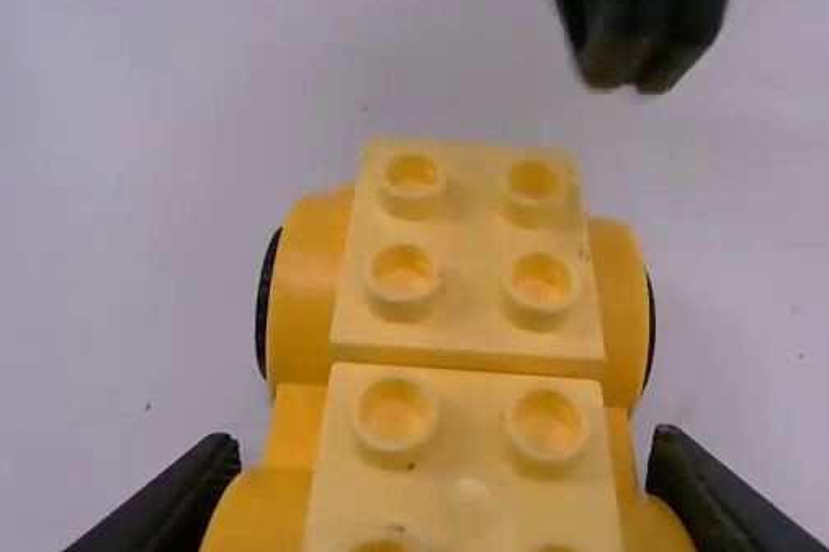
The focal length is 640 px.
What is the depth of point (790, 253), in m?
0.14
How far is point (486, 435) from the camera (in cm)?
7.2
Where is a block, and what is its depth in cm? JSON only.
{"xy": [463, 490], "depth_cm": 6.8}
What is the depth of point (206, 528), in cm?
7.6
